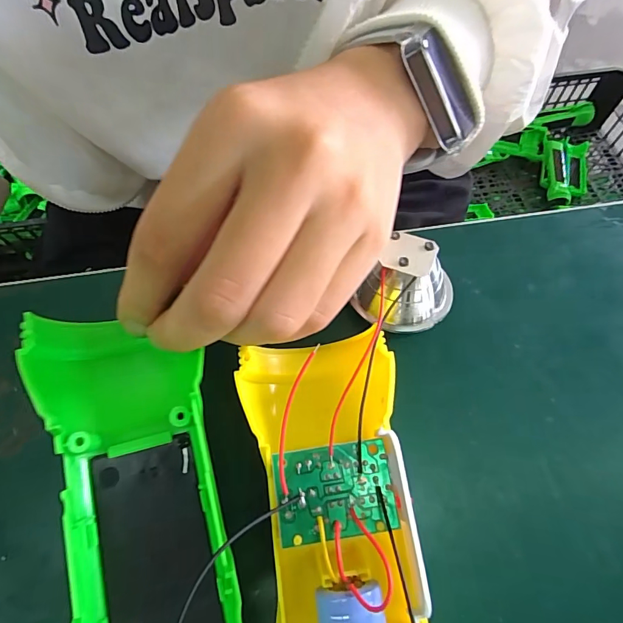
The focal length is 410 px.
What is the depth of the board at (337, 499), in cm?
12.0
